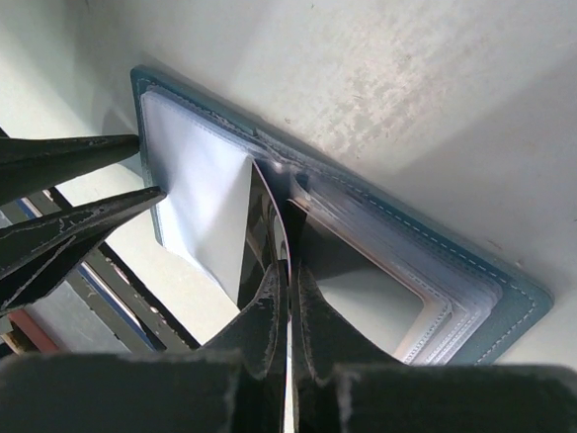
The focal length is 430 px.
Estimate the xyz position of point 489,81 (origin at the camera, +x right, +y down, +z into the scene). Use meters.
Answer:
(0.044, -0.030, 0.093)

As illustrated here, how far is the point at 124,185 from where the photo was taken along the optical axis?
227 millimetres

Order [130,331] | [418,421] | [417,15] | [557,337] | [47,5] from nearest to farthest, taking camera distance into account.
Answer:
[418,421] → [417,15] → [557,337] → [47,5] → [130,331]

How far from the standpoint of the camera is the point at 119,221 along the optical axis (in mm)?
186

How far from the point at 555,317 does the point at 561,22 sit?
0.254ft

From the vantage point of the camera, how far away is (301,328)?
0.09 m

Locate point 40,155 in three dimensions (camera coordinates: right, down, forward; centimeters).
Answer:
(-9.2, -2.2, 15.8)

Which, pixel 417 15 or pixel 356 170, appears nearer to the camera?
pixel 417 15

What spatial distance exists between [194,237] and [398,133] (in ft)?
0.38

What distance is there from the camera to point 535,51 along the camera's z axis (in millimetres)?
85

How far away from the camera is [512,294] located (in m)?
0.12

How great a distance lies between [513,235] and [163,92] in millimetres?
126

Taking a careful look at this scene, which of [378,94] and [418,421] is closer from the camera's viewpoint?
[418,421]

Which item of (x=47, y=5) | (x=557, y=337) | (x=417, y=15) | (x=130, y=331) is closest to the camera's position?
(x=417, y=15)

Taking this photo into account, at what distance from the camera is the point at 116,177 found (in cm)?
22.7

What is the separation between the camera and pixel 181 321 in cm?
29.1

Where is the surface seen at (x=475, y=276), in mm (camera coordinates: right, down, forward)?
(53, 17, 119)

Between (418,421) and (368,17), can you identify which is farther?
(368,17)

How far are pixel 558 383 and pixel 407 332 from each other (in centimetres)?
11.5

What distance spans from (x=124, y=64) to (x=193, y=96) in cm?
3.9

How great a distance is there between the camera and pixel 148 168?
0.19 metres

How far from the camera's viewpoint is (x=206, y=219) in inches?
7.25
